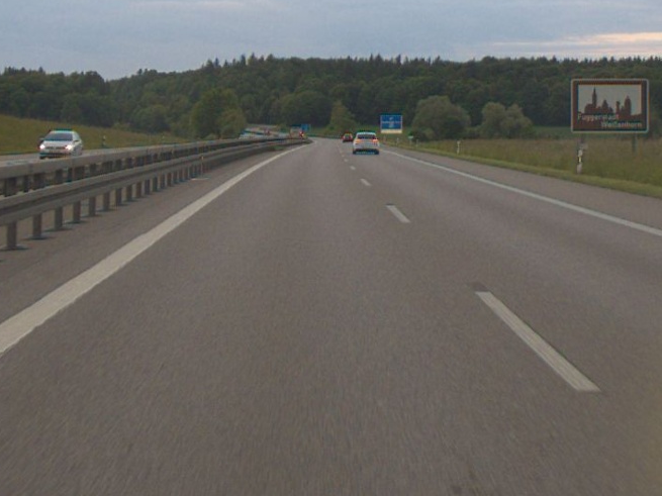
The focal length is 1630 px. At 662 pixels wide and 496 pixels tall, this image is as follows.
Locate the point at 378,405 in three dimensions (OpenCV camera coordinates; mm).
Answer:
(264, 834, 9183)

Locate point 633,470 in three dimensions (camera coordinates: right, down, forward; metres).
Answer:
(1.38, 0.96, 7.51)

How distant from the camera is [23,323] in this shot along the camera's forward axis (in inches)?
501

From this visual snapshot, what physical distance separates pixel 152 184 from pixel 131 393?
30089mm

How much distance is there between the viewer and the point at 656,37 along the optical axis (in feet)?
207

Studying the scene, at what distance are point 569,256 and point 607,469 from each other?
12947 millimetres

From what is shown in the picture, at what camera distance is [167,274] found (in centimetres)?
1709

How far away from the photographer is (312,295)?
15.3m

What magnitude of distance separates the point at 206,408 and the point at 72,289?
6.79m

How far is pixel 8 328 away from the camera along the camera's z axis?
40.8ft

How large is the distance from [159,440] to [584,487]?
86.7 inches

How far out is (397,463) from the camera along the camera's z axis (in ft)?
25.0

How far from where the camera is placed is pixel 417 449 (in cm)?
794

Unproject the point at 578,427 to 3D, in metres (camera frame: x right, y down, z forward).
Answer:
(1.29, 0.89, 8.58)

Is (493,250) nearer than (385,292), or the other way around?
(385,292)

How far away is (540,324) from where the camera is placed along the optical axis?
13.3m

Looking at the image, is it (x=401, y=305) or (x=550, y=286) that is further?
(x=550, y=286)

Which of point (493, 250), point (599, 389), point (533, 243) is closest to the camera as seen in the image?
point (599, 389)

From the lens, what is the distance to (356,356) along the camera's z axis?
11.2 meters

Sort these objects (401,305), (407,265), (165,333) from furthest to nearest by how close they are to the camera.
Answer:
(407,265), (401,305), (165,333)

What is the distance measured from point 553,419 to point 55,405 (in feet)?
8.91

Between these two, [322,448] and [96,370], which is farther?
[96,370]

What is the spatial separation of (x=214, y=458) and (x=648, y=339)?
17.9 feet
